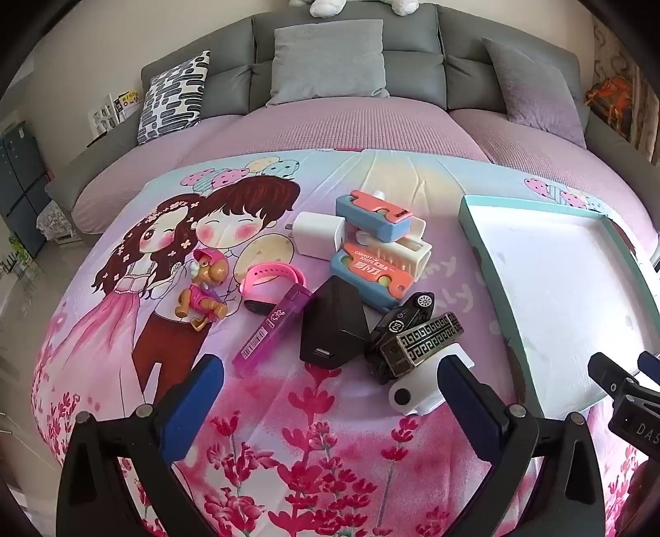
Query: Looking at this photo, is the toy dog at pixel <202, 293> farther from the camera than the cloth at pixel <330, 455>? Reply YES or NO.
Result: YES.
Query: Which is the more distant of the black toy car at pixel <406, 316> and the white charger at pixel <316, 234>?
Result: The white charger.
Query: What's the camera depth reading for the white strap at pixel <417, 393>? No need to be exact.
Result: 5 inches.
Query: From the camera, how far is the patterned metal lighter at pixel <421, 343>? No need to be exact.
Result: 5 inches.
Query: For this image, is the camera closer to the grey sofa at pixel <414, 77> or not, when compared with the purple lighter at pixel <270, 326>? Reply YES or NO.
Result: NO.
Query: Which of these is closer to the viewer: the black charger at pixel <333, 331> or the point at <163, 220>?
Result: The black charger at pixel <333, 331>.
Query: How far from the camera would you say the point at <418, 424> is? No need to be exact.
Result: 6 inches.
